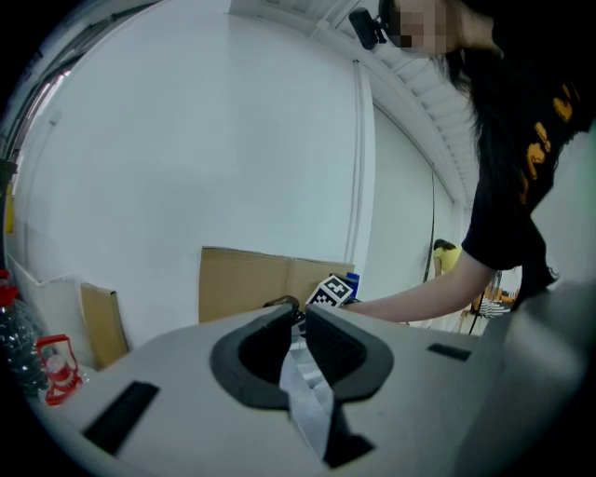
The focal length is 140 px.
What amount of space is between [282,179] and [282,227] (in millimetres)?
181

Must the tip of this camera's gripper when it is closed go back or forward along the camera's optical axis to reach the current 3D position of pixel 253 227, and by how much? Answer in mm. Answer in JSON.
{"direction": "forward", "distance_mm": 355}

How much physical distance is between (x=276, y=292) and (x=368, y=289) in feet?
2.652

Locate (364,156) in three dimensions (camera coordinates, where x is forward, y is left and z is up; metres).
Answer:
(0.637, -0.340, 0.422)

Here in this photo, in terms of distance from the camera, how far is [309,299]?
315mm

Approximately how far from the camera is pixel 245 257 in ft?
1.459

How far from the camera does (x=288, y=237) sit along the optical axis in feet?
1.695

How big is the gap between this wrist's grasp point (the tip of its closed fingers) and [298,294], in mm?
429

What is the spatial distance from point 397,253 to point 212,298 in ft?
4.520

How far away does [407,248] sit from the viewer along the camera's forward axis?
1.209m

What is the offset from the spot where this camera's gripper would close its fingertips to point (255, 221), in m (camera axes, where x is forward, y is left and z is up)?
(0.356, 0.157, 0.110)

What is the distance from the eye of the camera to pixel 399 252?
3.761 ft

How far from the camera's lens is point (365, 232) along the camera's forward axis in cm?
64.2

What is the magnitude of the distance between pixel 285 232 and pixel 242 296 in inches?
10.71

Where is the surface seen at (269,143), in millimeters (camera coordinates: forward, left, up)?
(469, 113, 360)

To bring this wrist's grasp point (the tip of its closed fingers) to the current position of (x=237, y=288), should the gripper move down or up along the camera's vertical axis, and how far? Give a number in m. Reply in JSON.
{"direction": "down", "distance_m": 0.116}

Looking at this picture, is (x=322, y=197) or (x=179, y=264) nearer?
(x=179, y=264)

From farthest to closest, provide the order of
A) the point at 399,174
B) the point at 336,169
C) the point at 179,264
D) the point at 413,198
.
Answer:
the point at 413,198
the point at 399,174
the point at 336,169
the point at 179,264

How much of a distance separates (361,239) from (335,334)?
0.628 meters

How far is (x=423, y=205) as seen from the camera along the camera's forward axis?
1.370 m

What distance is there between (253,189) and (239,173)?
7.4 cm

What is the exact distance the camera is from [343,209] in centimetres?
61.8

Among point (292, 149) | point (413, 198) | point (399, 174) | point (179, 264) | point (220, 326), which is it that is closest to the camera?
point (220, 326)

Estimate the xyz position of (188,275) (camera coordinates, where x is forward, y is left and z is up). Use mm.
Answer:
(381, 361, -123)

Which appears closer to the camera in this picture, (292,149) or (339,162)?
(292,149)

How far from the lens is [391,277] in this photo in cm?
111.0

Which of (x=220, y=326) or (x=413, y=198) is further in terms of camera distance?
(x=413, y=198)
